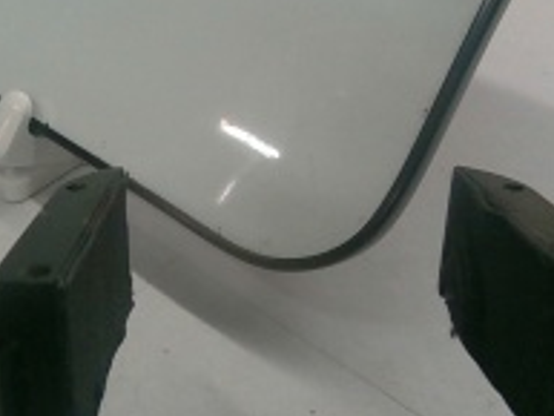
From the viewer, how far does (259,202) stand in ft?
0.508

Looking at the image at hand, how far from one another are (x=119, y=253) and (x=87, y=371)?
0.82 inches

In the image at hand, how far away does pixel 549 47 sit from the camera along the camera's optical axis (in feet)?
0.934

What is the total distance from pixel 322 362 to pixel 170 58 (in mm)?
91

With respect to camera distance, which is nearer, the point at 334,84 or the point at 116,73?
the point at 334,84

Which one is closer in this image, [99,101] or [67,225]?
[67,225]

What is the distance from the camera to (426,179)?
0.724 ft

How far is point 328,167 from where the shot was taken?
148 millimetres

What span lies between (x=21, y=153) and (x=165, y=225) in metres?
0.049

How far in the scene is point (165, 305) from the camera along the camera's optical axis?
0.176 m

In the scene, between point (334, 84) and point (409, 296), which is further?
point (409, 296)

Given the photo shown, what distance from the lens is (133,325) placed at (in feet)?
0.559

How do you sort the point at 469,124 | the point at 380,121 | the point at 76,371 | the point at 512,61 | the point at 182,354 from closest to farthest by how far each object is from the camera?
the point at 76,371
the point at 380,121
the point at 182,354
the point at 469,124
the point at 512,61

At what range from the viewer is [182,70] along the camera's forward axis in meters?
0.164

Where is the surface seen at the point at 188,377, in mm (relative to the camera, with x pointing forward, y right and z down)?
(161, -23, 43)

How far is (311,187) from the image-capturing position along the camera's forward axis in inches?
5.89

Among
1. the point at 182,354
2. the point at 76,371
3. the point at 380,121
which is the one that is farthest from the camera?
the point at 182,354

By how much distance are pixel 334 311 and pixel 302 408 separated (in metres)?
0.031

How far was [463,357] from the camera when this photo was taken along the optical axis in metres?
0.172

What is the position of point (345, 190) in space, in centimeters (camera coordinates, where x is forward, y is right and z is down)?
(14.6, 1.6, -0.4)

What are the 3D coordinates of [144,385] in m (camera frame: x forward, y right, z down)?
(0.158, -0.034, 0.045)

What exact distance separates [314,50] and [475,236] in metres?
0.073
